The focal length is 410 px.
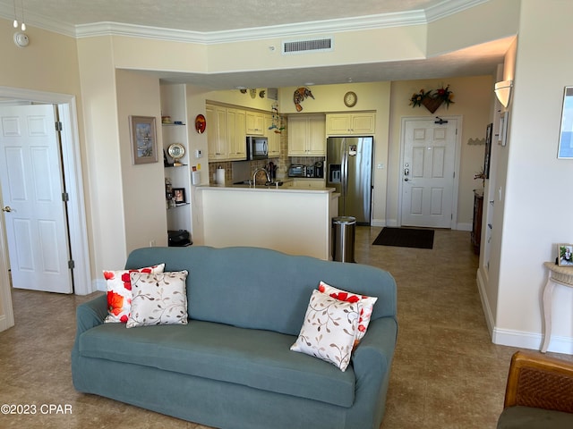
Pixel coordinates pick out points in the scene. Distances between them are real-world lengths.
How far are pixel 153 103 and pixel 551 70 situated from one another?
388cm

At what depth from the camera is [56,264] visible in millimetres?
4449

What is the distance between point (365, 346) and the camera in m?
2.04

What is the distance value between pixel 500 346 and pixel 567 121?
177 centimetres

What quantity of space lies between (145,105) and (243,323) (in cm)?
306

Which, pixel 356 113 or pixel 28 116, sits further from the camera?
pixel 356 113

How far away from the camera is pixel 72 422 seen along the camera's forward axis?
239cm

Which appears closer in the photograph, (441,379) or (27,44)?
(441,379)

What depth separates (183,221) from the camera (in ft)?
18.3

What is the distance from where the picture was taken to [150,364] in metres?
2.36

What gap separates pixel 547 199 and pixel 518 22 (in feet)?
4.22

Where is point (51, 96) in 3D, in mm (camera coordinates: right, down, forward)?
(-2296, -1159, 3988)

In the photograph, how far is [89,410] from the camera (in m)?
2.48

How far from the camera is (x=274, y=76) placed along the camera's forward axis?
15.5 feet

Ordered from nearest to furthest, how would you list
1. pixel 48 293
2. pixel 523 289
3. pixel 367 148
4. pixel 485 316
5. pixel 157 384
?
pixel 157 384
pixel 523 289
pixel 485 316
pixel 48 293
pixel 367 148

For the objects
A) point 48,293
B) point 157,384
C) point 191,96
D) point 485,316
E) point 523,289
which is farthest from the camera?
point 191,96

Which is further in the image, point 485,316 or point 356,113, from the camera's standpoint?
point 356,113

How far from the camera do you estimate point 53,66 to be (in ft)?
13.1

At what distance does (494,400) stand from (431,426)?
531 mm

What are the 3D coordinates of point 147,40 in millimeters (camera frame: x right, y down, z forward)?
(-1450, -1814, 4254)

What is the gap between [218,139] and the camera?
6.13 m

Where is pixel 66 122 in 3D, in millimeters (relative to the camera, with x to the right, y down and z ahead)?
(-2256, -942, 4191)

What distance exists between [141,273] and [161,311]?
11.7 inches
